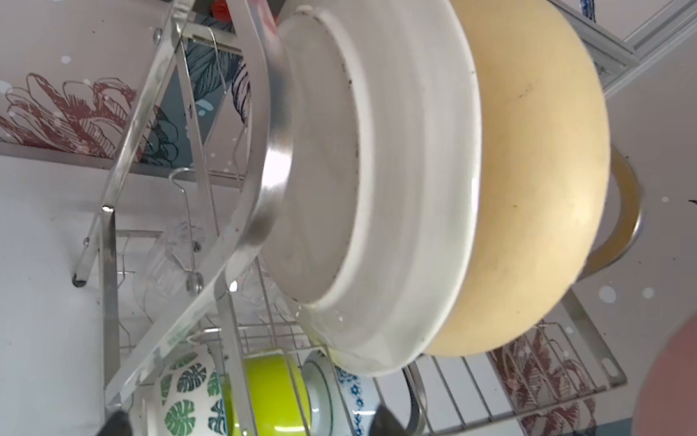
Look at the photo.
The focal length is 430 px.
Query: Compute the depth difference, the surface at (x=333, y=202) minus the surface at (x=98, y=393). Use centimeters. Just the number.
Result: -23.0
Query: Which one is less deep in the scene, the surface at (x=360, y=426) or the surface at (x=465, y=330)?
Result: surface at (x=465, y=330)
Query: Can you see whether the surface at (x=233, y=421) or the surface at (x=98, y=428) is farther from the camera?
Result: surface at (x=98, y=428)
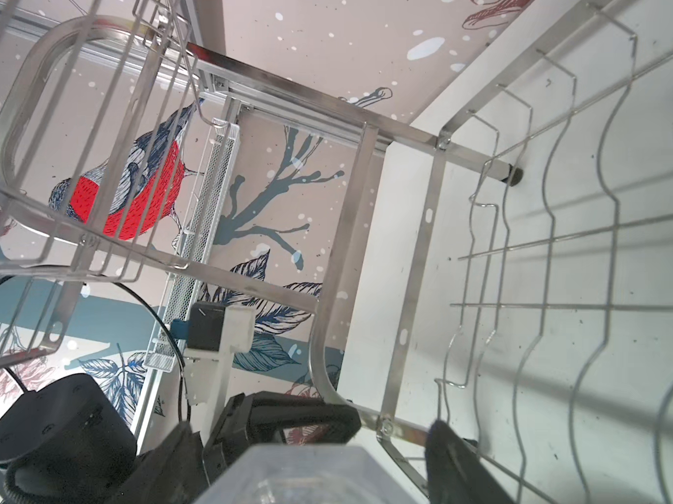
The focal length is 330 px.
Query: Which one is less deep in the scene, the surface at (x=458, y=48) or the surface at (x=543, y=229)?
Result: surface at (x=543, y=229)
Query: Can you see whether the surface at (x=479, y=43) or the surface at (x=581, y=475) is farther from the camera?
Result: surface at (x=479, y=43)
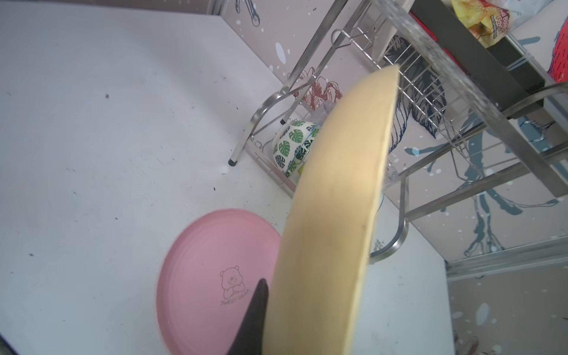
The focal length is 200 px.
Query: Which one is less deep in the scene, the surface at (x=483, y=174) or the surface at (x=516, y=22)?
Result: surface at (x=516, y=22)
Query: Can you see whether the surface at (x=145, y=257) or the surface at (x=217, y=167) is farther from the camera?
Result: surface at (x=217, y=167)
